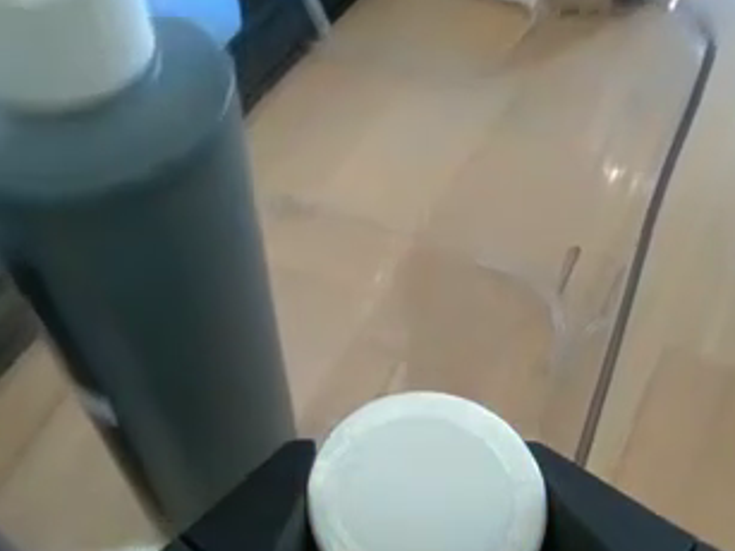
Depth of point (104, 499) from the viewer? 22.5 cm from the camera.
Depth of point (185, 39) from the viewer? 12.8 cm from the camera.
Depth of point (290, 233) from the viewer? 29.7 cm from the camera.
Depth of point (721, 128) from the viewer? 33.4 cm from the camera.
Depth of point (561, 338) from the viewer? 26.3 cm from the camera.
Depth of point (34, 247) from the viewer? 11.8 cm from the camera.
